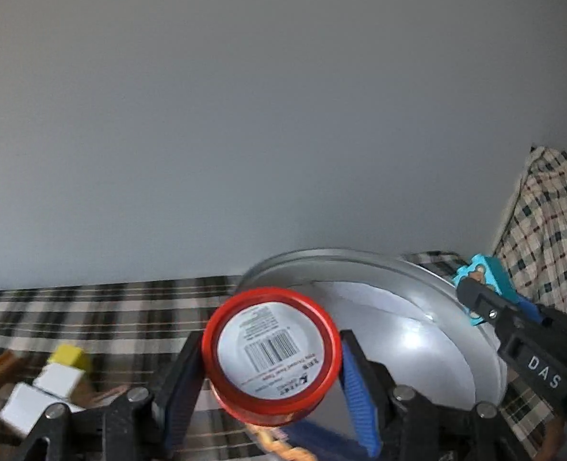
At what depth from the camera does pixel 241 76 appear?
0.289 metres

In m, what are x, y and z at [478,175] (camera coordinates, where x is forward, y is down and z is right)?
(0.483, -0.119, 0.385)

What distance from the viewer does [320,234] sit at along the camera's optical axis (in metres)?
0.407

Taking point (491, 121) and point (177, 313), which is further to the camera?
point (491, 121)

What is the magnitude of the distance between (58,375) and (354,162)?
15.81 inches

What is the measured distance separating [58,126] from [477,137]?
642 millimetres

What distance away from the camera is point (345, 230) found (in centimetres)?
42.1

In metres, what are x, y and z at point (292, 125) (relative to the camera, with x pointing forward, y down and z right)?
(0.332, -0.125, 0.012)

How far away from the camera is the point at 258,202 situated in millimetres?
356

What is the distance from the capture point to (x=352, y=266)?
0.348m

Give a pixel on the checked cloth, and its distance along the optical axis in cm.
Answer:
(88, 314), 26.4 cm

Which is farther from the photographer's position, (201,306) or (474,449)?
(201,306)

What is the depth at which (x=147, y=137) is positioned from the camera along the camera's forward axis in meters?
0.281

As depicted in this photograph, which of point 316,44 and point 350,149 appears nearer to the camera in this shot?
point 316,44

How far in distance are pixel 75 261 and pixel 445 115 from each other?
57.5cm

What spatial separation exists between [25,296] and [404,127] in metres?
0.570

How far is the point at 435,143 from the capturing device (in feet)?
1.357

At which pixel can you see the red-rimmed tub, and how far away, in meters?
(271, 356), 0.099 meters

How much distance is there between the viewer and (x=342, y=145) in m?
0.363
